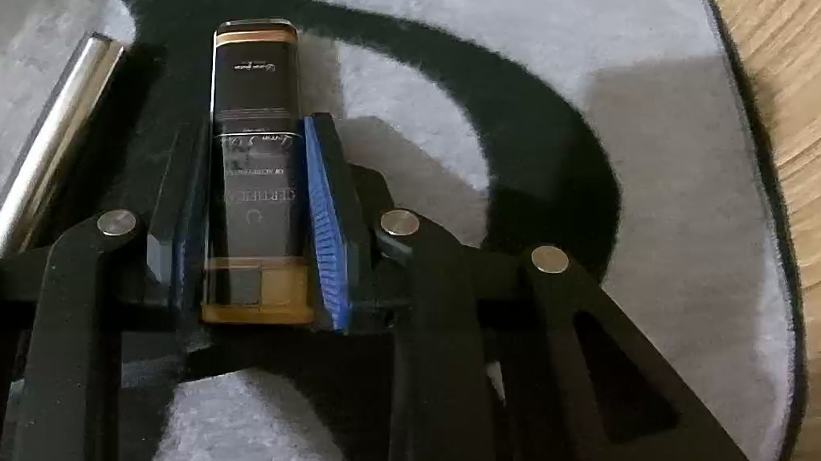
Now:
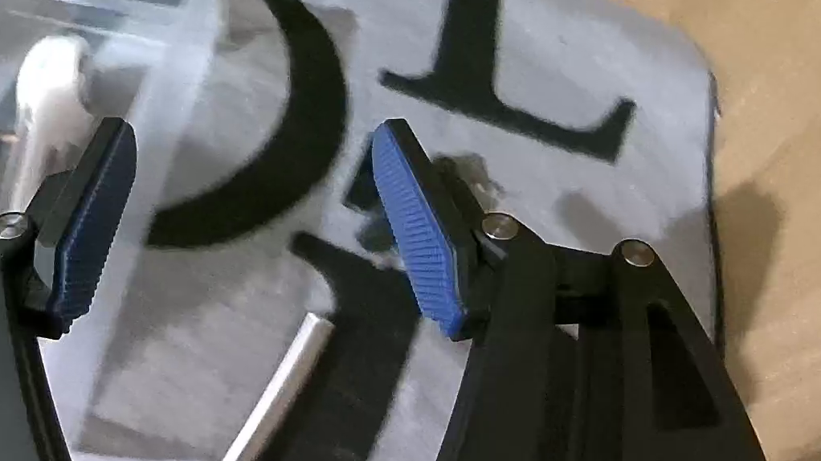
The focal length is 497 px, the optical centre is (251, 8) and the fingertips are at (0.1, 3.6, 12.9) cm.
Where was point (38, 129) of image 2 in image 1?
out of view
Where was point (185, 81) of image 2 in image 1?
out of view
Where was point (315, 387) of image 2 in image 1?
[107, 150]
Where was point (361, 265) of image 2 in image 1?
out of view
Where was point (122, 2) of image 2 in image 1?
out of view
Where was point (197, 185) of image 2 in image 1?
out of view
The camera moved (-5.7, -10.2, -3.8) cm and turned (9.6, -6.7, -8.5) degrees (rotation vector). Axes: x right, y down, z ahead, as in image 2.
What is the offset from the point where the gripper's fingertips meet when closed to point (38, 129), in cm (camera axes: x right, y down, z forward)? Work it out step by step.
Same point in image 1: out of view, so can't triangulate
Estimated depth ≈ 21.3 cm
Right of the camera ≈ -10.0 cm
Down from the camera ≈ 5.7 cm
From the fingertips = (right, down, depth) - fingertips = (-10.0, 5.7, 21.3) - (0.1, 3.6, 12.9) = (-10.1, 2.1, 8.4) cm
Between the fingers? no
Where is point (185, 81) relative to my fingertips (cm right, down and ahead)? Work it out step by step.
Same point in image 1: out of view, so can't triangulate
Estimated depth ≈ 26.8 cm
Right of the camera = (x - centre x) · depth / focal length = (185 - 251) · 26.8 / 497 = -3.6 cm
Down from the camera = (y - centre y) · depth / focal length = (81 - 8) · 26.8 / 497 = 3.9 cm
From the fingertips = (right, down, depth) - fingertips = (-3.6, 3.9, 26.8) - (0.1, 3.6, 12.9) = (-3.7, 0.3, 13.9) cm
Between the fingers? no
